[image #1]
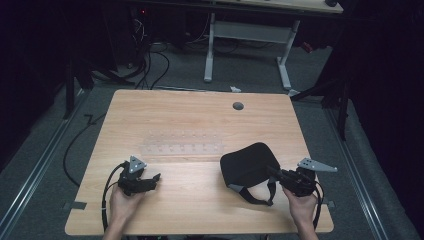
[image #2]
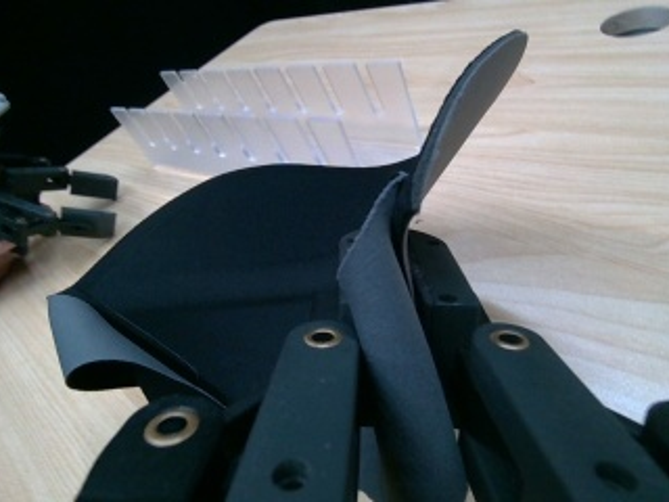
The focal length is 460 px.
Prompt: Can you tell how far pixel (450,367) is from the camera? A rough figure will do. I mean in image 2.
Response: 8 centimeters

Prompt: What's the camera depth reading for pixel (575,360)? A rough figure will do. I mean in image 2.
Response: 18 centimeters

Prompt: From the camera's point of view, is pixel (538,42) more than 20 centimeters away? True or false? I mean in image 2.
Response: True

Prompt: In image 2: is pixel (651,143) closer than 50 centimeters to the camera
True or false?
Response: True

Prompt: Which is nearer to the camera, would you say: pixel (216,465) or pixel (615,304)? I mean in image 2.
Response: Pixel (216,465)

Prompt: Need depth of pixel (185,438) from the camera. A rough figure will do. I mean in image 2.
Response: 6 centimeters

